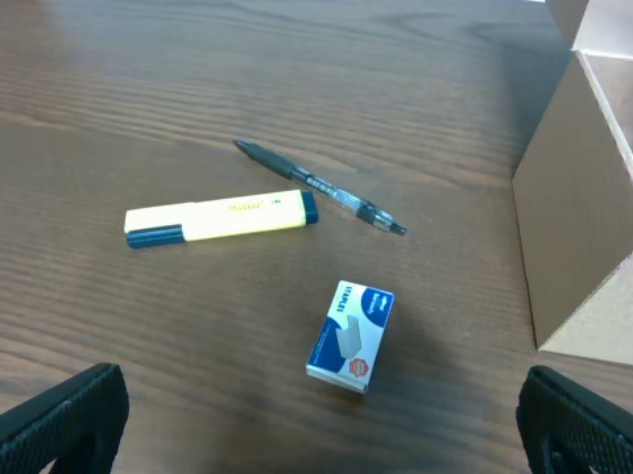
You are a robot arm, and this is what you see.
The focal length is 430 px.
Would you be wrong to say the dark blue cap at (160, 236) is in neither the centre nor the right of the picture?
no

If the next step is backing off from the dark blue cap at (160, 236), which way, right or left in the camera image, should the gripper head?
right

